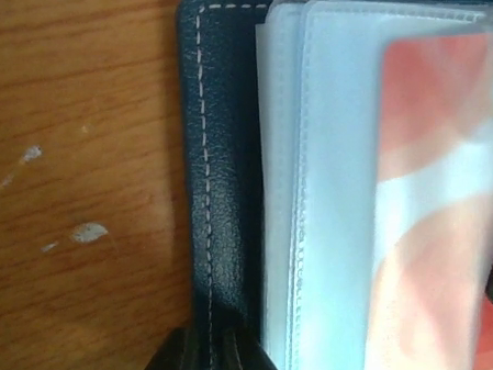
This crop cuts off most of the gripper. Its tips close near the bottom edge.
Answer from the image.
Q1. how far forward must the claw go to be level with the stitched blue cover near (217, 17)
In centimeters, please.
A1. ~1.3cm

